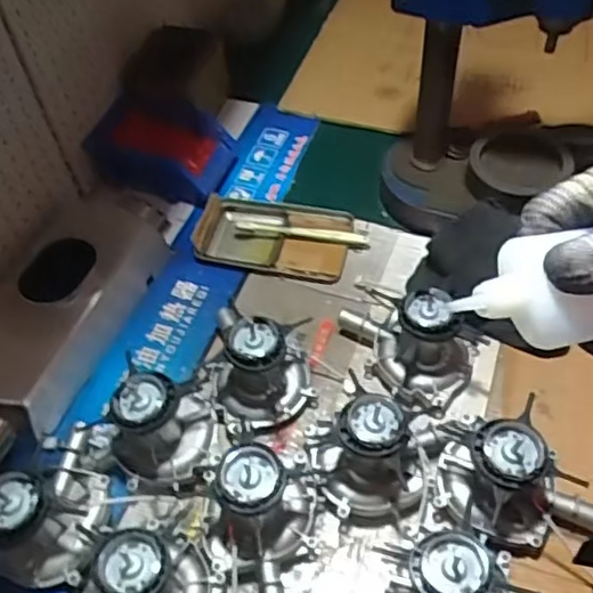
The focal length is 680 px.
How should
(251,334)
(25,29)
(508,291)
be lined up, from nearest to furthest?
1. (508,291)
2. (251,334)
3. (25,29)

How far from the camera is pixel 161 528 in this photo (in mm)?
651

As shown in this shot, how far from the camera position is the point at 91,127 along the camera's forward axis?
3.102ft

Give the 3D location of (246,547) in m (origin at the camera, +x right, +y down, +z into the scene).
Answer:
(-0.047, 0.236, 0.630)

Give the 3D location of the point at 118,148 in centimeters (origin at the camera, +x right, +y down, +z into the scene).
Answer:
(-25.0, -20.7, 95.9)

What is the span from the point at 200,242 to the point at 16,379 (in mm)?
287

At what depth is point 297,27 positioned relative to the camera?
1.194 metres

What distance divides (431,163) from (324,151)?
19.1 cm

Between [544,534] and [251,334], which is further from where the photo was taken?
[251,334]

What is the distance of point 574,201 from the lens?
0.293 m

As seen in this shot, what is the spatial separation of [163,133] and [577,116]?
0.756m

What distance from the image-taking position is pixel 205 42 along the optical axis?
1062 mm

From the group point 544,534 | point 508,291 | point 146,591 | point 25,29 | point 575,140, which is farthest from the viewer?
point 575,140

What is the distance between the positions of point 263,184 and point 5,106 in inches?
13.85

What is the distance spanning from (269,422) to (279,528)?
11.9 centimetres

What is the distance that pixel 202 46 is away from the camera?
3.487 feet

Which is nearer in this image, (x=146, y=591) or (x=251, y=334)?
(x=146, y=591)

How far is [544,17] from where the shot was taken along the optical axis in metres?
0.696

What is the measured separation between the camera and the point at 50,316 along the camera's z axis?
0.775 meters

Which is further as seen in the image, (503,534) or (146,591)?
(503,534)

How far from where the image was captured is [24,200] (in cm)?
86.0

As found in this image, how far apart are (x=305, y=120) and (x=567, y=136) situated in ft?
1.284

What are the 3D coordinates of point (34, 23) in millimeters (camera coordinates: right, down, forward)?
(-312, -326, 820)
